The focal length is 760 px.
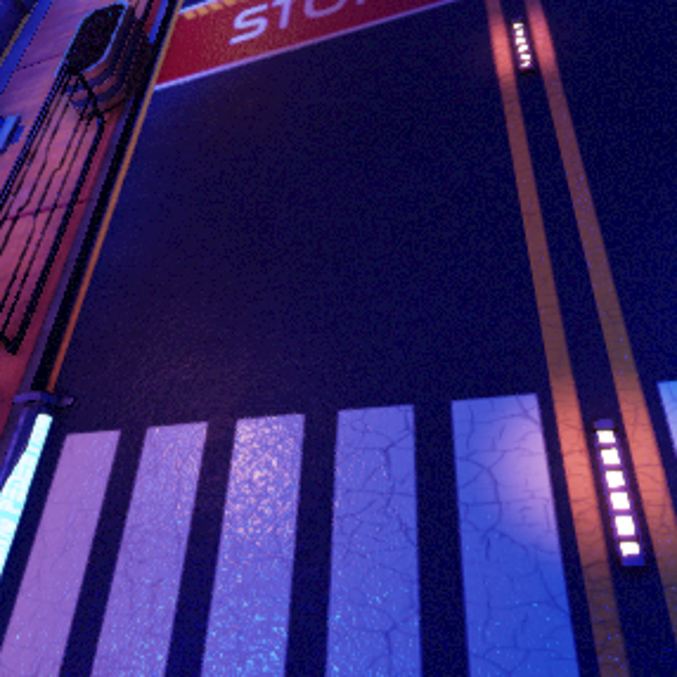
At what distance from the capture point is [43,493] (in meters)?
7.75

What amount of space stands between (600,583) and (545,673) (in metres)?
0.76

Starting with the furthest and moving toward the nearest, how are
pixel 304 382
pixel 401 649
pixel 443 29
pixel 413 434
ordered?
1. pixel 443 29
2. pixel 304 382
3. pixel 413 434
4. pixel 401 649

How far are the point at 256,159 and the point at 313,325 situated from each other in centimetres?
329

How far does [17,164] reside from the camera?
940 cm

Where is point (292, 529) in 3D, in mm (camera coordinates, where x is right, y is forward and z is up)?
(-458, 6827, -1661)

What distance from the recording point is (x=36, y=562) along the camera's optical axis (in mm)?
7247

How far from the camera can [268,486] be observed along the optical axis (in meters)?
7.15

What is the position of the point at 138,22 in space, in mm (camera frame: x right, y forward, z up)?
(-3588, 12849, 5682)

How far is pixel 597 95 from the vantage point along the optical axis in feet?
30.3

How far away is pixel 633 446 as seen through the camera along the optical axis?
6588 millimetres

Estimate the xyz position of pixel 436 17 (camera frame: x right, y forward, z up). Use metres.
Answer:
(1.34, 11.24, 4.67)

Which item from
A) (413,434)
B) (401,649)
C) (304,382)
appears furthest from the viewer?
(304,382)

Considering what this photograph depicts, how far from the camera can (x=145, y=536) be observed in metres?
7.13

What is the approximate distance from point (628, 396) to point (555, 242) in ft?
6.17

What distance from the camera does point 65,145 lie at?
11.9 meters

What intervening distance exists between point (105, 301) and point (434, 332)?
13.9 feet

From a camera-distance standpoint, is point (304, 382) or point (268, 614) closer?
point (268, 614)

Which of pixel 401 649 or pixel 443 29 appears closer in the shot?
pixel 401 649

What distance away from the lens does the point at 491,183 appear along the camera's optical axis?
882cm

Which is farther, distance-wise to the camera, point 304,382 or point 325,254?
point 325,254

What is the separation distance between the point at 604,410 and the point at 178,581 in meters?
3.90

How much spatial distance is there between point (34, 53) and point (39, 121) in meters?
5.92
